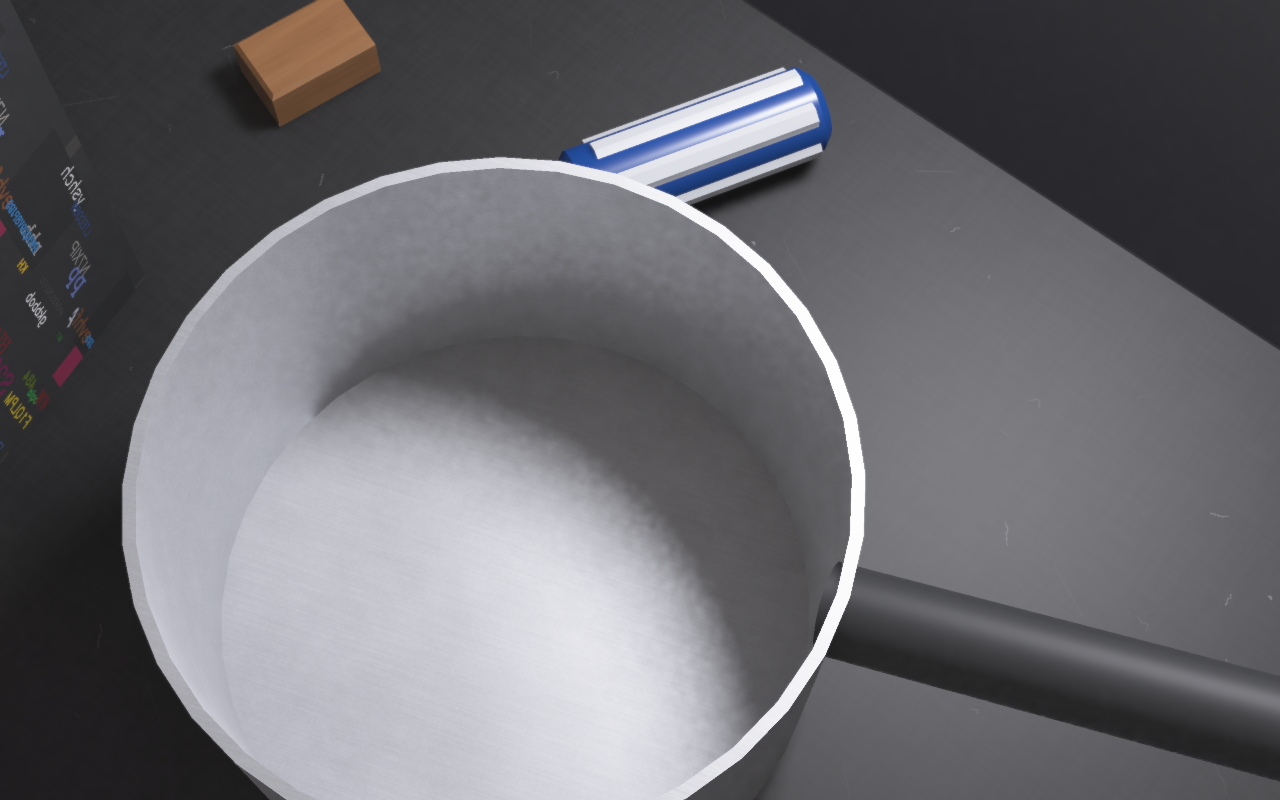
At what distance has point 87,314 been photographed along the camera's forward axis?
1.863 feet

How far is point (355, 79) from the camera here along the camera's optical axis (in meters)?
0.612

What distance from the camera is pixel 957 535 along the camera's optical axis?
0.558 metres

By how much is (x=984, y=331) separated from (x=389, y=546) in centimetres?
18.1

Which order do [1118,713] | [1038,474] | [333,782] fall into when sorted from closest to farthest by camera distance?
1. [1118,713]
2. [333,782]
3. [1038,474]

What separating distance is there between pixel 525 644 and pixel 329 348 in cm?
9.6

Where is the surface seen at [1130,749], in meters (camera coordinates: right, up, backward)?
(0.130, -0.092, -0.535)

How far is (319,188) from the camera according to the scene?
60.1cm

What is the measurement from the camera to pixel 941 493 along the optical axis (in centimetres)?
56.3

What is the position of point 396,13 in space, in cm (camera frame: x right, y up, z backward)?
(-7.5, 12.0, -62.6)

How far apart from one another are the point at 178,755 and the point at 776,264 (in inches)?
8.57

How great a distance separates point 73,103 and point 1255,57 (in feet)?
1.497

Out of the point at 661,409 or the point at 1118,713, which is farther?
the point at 661,409

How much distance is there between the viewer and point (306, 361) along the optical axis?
54.1 centimetres

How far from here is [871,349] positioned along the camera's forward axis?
581 millimetres

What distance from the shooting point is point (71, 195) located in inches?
20.79

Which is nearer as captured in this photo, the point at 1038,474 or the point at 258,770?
the point at 258,770

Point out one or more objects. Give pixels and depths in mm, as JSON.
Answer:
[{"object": "pot", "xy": [554, 514], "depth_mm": 556}]
